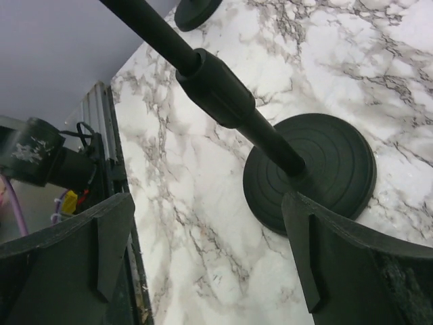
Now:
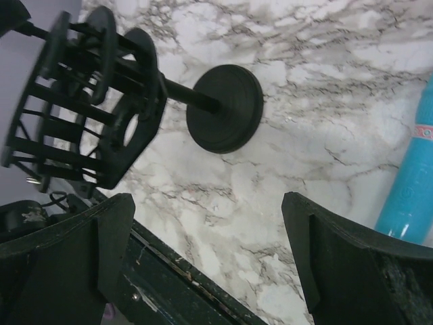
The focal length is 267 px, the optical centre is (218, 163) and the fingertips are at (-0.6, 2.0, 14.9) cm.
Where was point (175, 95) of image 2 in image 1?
[247, 123]
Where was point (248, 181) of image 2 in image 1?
[277, 286]
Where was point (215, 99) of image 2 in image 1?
[301, 159]
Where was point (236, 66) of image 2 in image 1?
[357, 131]
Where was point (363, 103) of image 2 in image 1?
out of view
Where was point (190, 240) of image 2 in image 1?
[168, 286]
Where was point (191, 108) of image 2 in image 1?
[259, 152]
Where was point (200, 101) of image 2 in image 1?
[277, 151]
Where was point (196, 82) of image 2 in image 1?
[288, 118]
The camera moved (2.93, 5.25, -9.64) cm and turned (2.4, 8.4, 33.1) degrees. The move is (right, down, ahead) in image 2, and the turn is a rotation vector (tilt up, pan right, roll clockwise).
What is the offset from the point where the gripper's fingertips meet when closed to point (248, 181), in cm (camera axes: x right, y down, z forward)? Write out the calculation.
Same point in image 1: (277, 286)
Lens distortion: small
Corrected for the turn = (277, 286) rotated by (-2.4, -8.4, -33.1) degrees = (299, 254)
Parallax in y = 254 - 181 = 73 px
Pixels from centre = 254 - 163 = 91 px
Depth = (focal length * move down - pixels from centre * move ahead) / parallax = (267 * 5.25 - 91 * (-9.64)) / 73 = (1401.75 - (-877.24)) / 73 = 2278.99 / 73 = 31.2 cm
Right of the camera = (x - centre x) * depth / focal length = (248 - 218) * 31.2 / 267 = 3.5 cm
Down from the camera = (y - centre y) * depth / focal length = (181 - 163) * 31.2 / 267 = 2.1 cm
Offset = (right, down, depth) - fingertips = (3.5, 2.1, 31.2) - (-0.6, 2.0, 14.9) = (4.1, 0.1, 16.3) cm
Between the fingers? no
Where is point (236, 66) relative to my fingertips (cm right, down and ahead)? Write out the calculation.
Same point in image 1: (357, 131)
Lens distortion: small
Corrected for the turn = (357, 131) rotated by (-2.4, -8.4, -33.1) degrees = (278, 88)
Parallax in x = 278 - 236 = 42 px
Pixels from centre = 278 - 218 = 60 px
Depth = (focal length * move right - pixels from centre * move ahead) / parallax = (267 * 2.93 - 60 * (-9.64)) / 42 = (782.31 - (-578.4)) / 42 = 1360.71 / 42 = 32.4 cm
Right of the camera ≈ 2.2 cm
Down from the camera ≈ -12.0 cm
Offset = (right, down, depth) - fingertips = (2.2, -12.0, 32.4) - (-0.6, 2.0, 14.9) = (2.8, -14.0, 17.5) cm
Between the fingers? no
